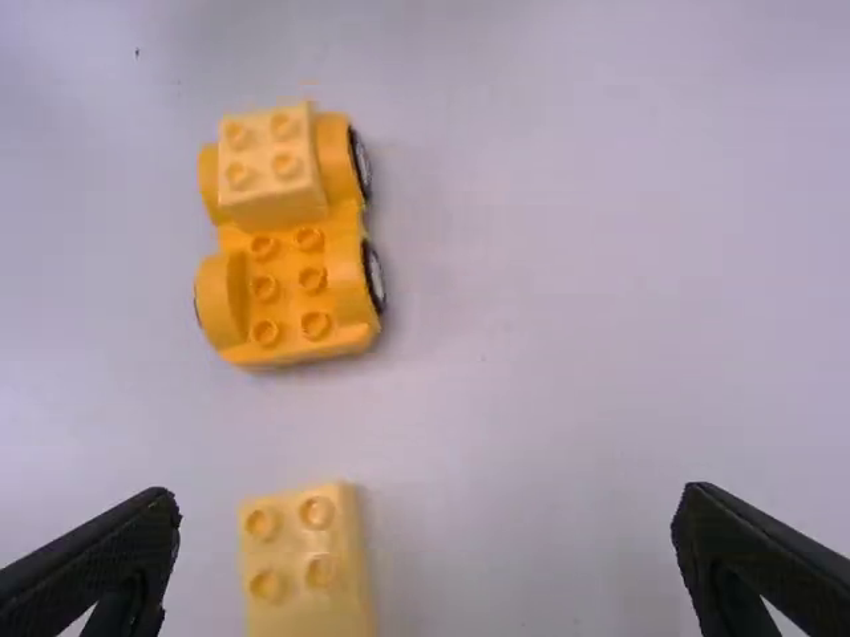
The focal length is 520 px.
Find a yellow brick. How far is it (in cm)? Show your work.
Position in the image: (306, 575)
Edge pixels: (242, 569), (366, 558)
Size in the image = √((366 - 242)² + (569 - 558)²) = 124 px
True size ≈ 3.7 cm
Depth = focal length × true size / size in the image = 520 × 3.7 / 124 = 15.5 cm
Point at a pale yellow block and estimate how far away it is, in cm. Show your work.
Position in the image: (270, 178)
Edge pixels: (259, 113), (275, 225)
Size in the image = √((275 - 259)² + (225 - 113)²) = 113 px
True size ≈ 4.1 cm
Depth = focal length × true size / size in the image = 520 × 4.1 / 113 = 18.9 cm
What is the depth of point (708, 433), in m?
0.167
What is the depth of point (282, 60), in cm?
24.4
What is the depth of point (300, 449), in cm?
18.1
